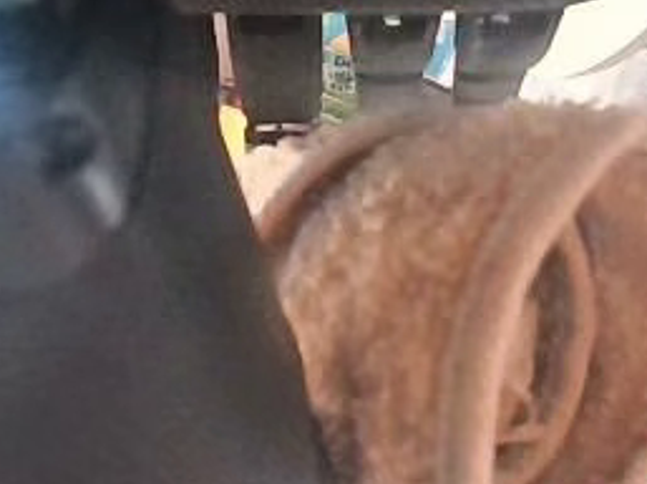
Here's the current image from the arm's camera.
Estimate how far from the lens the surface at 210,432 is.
71 millimeters
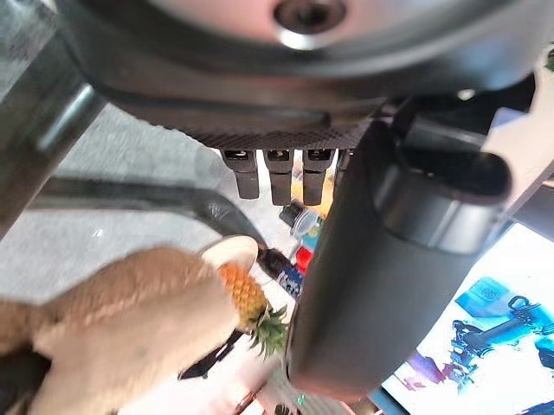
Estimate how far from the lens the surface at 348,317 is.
69 millimeters
